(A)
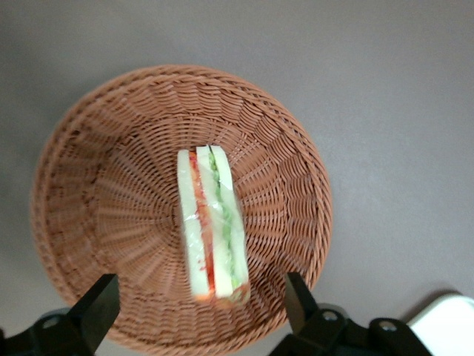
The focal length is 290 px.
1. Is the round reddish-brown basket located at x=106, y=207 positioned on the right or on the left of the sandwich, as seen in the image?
Left.
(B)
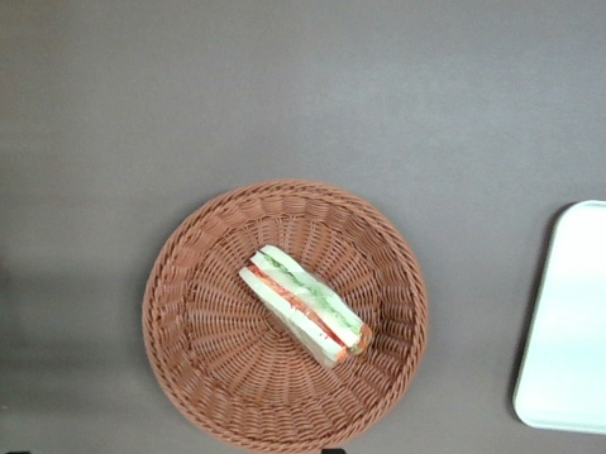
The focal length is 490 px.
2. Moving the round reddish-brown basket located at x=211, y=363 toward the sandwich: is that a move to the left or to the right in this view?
Right.
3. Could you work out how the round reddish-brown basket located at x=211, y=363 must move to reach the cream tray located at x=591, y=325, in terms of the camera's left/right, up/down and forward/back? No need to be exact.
Right: 0.44 m / up: 0.04 m / back: 0.01 m.
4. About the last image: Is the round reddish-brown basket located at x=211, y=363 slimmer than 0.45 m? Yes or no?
Yes.
